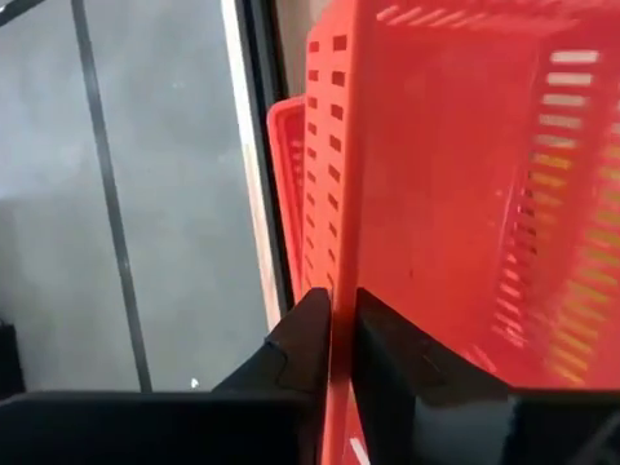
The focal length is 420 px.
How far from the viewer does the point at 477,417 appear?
4.4 cm

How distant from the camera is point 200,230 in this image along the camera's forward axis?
1480 millimetres

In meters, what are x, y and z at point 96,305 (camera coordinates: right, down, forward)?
(-0.961, 0.328, 1.849)

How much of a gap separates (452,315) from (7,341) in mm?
2923

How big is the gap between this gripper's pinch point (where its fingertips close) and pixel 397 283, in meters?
0.09

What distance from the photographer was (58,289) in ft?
6.46

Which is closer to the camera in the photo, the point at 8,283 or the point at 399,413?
the point at 399,413

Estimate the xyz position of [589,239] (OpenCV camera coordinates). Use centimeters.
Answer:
(12.0, 0.3, 18.0)

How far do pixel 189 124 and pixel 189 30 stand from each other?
302mm

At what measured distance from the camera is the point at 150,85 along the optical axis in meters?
1.48

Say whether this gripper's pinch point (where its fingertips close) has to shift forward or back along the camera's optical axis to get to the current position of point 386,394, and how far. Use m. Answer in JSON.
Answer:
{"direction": "back", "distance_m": 0.039}

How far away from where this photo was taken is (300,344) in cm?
7.2

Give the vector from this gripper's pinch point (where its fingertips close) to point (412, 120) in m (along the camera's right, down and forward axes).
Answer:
(0.035, -0.067, 0.069)

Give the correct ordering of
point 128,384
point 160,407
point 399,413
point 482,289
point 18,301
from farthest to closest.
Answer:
point 18,301 → point 128,384 → point 482,289 → point 399,413 → point 160,407

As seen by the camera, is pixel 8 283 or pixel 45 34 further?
pixel 8 283

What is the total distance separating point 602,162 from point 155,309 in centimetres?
170.2

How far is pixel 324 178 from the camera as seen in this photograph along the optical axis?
0.10 m

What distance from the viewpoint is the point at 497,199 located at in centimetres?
19.8

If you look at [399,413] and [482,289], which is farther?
[482,289]

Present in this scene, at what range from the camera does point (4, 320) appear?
89.17 inches

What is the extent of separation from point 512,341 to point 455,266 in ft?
0.16

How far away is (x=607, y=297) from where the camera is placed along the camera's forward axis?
175mm

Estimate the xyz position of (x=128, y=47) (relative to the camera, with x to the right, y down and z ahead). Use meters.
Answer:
(-0.661, -0.674, 1.503)

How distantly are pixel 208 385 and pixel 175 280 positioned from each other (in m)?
0.43

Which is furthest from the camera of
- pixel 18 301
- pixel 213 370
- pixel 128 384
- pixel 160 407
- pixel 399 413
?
pixel 18 301

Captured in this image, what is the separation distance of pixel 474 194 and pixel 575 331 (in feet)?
0.24

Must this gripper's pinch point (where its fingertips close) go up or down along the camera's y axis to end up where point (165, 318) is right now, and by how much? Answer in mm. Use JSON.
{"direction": "down", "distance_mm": 322}
